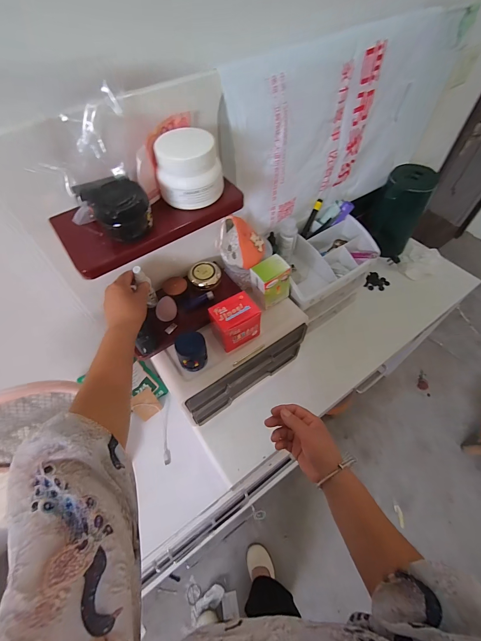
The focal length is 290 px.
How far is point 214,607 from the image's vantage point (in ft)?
3.40

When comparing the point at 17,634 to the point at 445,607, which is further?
the point at 445,607

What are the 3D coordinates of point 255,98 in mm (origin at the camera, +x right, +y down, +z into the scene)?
(23, -348, 452)

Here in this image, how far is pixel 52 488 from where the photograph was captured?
271 mm

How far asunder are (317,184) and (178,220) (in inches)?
15.99

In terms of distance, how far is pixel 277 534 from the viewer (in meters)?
1.16

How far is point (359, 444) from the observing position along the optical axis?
1.34 meters

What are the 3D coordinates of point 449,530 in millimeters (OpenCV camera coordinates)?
(796, 798, 1117)

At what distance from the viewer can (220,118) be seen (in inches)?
17.89

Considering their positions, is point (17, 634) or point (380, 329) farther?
point (380, 329)

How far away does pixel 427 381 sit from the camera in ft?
4.82

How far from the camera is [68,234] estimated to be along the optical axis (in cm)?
39.2

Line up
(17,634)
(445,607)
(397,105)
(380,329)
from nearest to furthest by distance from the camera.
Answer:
(17,634), (445,607), (397,105), (380,329)

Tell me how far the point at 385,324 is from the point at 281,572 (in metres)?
1.01

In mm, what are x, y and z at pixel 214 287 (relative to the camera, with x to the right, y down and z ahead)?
(-56, -72, 624)

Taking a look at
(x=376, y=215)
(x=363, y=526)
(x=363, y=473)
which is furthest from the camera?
(x=363, y=473)

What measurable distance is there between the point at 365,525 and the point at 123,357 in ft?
1.32

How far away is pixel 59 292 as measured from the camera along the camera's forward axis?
0.58 meters

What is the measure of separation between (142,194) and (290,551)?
134.1cm

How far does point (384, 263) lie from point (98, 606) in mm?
1027

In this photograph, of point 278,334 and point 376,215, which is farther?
point 376,215

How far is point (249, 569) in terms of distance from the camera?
3.587 ft

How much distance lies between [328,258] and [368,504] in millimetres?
553
